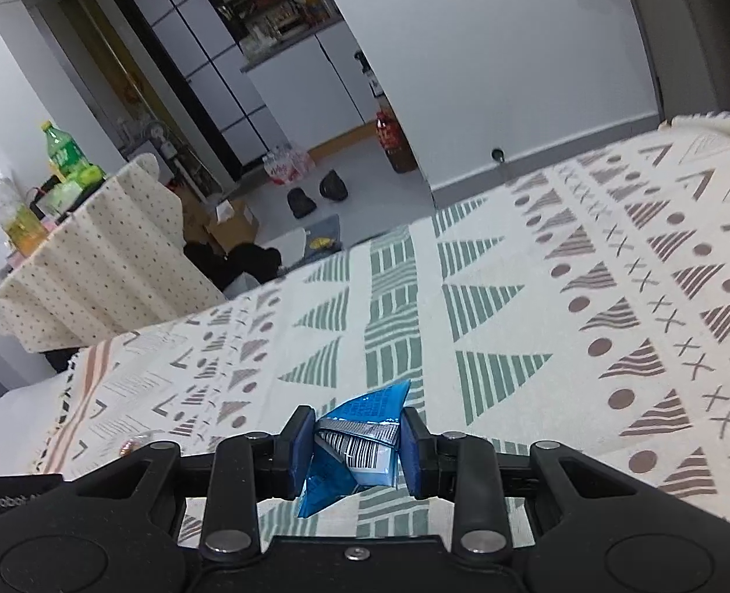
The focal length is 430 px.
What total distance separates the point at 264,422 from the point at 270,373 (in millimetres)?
68

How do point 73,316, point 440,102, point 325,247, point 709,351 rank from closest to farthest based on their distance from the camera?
point 709,351 → point 73,316 → point 440,102 → point 325,247

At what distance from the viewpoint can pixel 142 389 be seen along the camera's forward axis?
1.872 ft

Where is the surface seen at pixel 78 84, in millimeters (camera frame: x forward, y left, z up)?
(2274, 1981, 1506)

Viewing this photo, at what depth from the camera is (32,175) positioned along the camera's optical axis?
55.70 inches

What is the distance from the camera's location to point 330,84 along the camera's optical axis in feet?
7.760

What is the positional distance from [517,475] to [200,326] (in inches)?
23.50

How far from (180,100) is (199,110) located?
17.5cm

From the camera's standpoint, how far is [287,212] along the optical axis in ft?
7.228

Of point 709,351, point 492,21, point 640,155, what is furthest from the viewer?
point 492,21

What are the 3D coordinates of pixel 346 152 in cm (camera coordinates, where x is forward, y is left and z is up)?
(246.6, 10.6, 84.8)

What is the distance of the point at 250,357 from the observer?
1.586ft

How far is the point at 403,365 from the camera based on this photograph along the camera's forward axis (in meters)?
0.363

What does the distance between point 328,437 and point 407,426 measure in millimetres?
28

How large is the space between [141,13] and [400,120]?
2613mm

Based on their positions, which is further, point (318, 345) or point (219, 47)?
point (219, 47)

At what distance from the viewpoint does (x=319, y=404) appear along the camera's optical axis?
0.379 m

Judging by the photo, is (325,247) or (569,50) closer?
(569,50)

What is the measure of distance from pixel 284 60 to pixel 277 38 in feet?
0.688

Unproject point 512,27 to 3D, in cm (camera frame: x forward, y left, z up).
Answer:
(110.2, -45.9, 83.5)

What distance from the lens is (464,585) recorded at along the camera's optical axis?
4.7 cm

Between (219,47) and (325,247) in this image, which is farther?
(219,47)

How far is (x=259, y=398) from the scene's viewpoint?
0.417 meters
